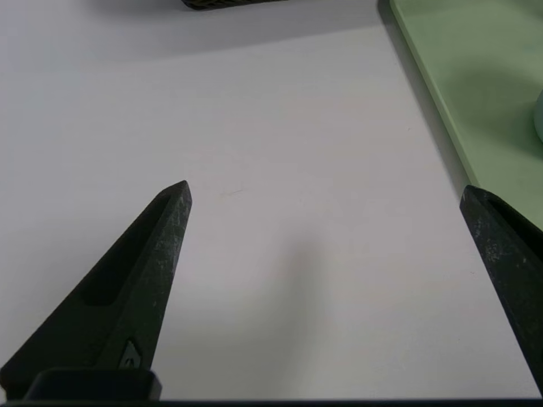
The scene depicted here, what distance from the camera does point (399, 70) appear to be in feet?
0.91

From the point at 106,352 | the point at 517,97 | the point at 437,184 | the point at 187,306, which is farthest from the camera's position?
the point at 517,97

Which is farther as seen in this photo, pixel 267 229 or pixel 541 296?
pixel 267 229

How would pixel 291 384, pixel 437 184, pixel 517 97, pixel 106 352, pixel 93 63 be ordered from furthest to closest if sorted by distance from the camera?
pixel 93 63 > pixel 517 97 > pixel 437 184 > pixel 291 384 > pixel 106 352

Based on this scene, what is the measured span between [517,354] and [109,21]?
0.38 m

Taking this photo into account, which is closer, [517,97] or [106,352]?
[106,352]

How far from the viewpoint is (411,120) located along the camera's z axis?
0.26 meters

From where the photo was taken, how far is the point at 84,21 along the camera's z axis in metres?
0.32

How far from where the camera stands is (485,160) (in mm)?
234

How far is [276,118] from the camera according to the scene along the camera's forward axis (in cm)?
26.3

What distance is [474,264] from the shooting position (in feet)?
0.68

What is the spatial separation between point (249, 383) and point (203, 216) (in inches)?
3.97

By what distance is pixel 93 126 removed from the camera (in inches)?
10.67

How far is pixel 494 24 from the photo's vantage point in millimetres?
288

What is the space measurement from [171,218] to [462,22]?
0.997ft

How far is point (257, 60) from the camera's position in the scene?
0.29 meters

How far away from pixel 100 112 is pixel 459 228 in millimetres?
262

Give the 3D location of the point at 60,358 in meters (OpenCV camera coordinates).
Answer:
(-0.037, 0.027, 0.065)

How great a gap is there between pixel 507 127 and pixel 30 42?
1.244ft

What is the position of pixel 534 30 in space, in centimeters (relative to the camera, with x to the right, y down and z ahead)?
(21.5, -14.1, 28.2)

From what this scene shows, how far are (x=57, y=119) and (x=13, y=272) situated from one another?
0.372 ft

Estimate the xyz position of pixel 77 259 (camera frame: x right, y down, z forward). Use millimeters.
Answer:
(-117, 34, 228)

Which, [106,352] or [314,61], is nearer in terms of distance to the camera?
[106,352]
